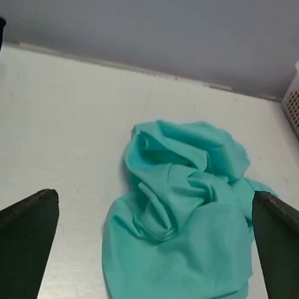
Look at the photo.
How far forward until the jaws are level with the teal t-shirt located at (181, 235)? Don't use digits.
thirteen centimetres
